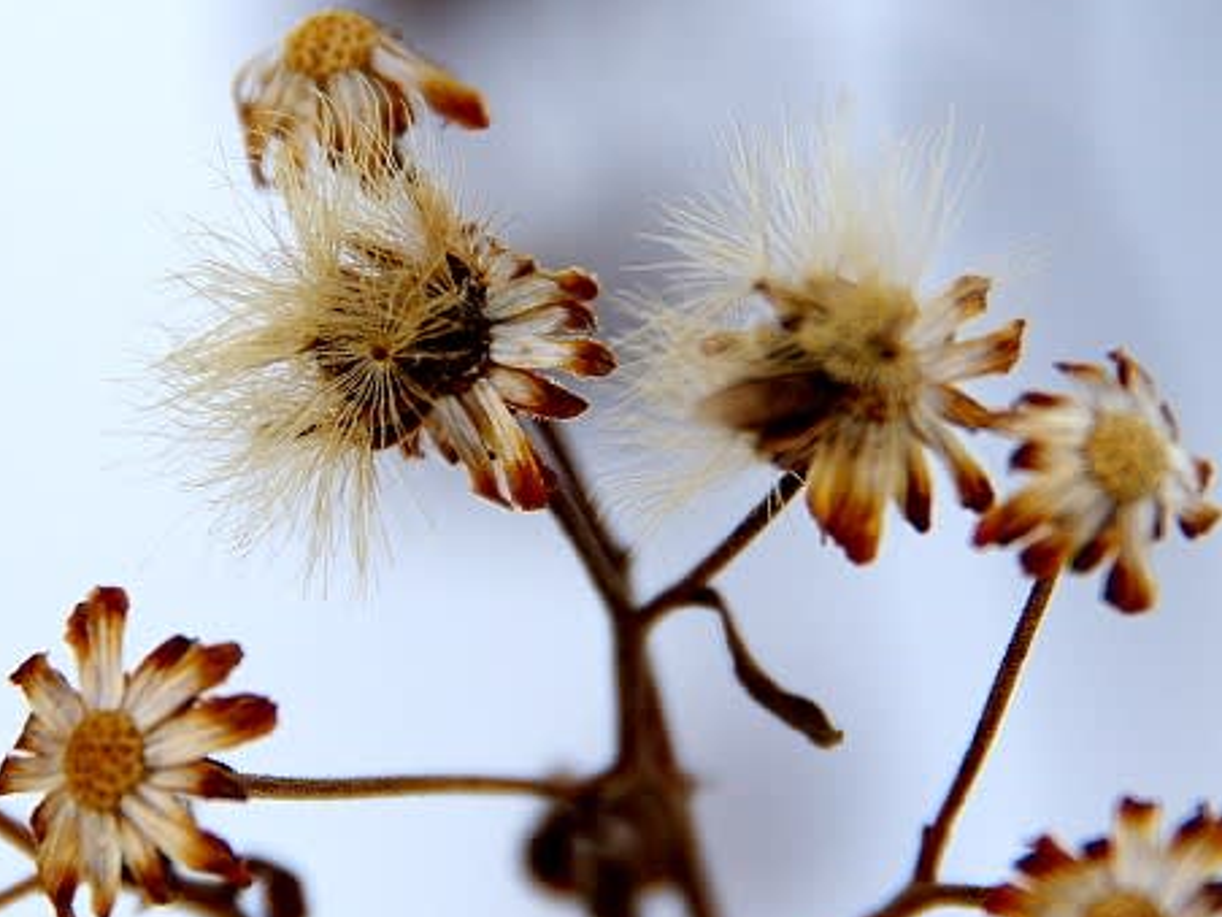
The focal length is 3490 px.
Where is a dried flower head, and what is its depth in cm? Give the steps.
Pixel: (825, 331)
Opposite edges: (771, 142), (874, 553)
Size in the image = √((874 - 771)² + (553 - 142)²) = 424 px
True size ≈ 1.5 cm
Distance from the camera = focal length · true size / size in the image = 3490 · 1.5 / 424 = 12.3 cm
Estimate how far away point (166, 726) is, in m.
0.121
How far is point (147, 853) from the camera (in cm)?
12.1
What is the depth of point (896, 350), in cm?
12.2
